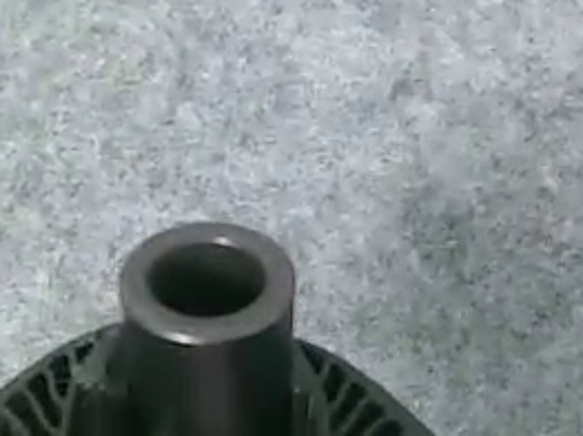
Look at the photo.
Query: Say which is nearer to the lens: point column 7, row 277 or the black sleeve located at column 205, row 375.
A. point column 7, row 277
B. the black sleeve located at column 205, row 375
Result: B. the black sleeve located at column 205, row 375
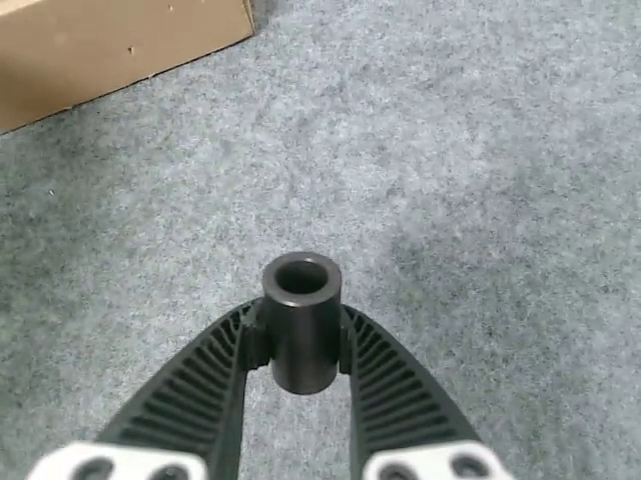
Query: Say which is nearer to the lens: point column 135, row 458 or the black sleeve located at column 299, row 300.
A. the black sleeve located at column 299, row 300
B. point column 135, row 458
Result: B. point column 135, row 458
